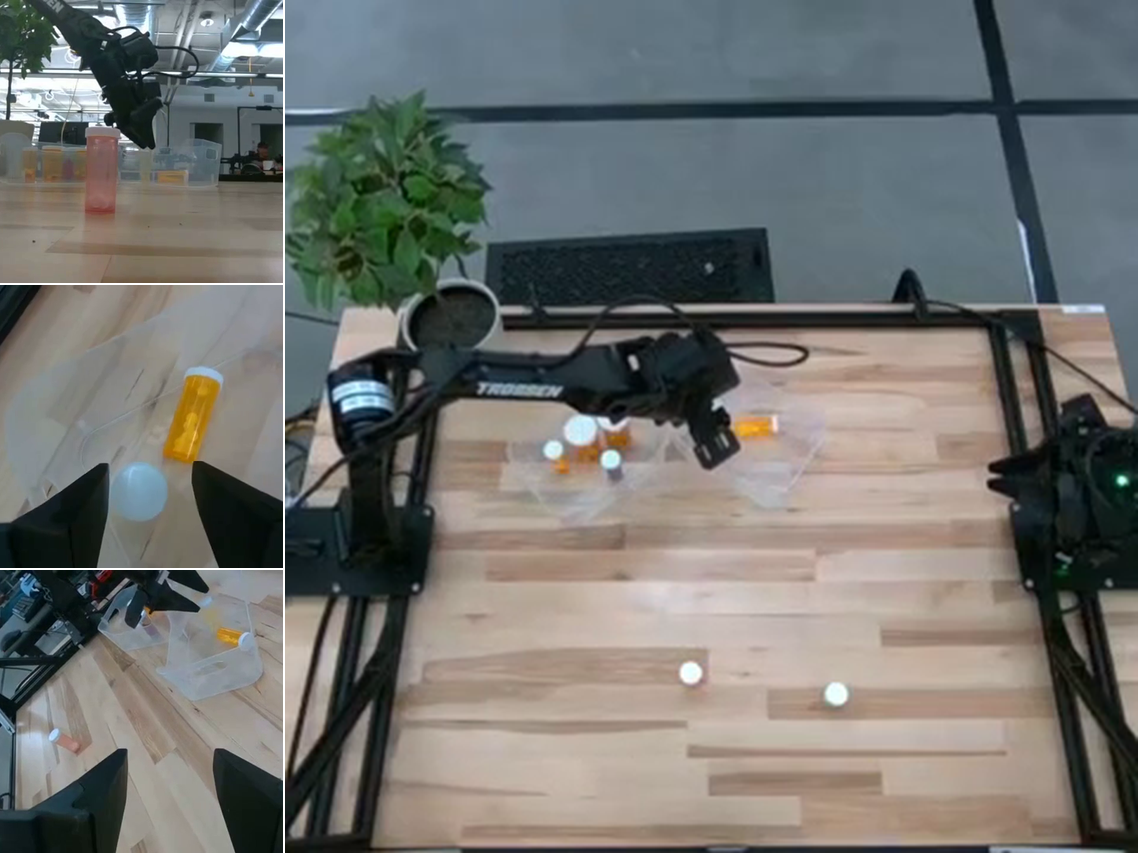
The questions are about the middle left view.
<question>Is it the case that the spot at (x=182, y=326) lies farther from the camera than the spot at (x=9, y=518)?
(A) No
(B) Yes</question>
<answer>B</answer>
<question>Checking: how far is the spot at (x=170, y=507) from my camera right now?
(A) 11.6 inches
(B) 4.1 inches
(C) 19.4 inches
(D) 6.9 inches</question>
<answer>D</answer>
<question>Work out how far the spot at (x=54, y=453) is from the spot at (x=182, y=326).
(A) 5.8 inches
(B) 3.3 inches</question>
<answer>A</answer>
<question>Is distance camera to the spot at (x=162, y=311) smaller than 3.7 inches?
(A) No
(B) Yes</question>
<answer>A</answer>
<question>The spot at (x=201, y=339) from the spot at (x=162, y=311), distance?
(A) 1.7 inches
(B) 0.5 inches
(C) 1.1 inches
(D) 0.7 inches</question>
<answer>A</answer>
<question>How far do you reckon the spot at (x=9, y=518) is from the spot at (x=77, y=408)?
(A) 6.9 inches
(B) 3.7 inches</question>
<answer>B</answer>
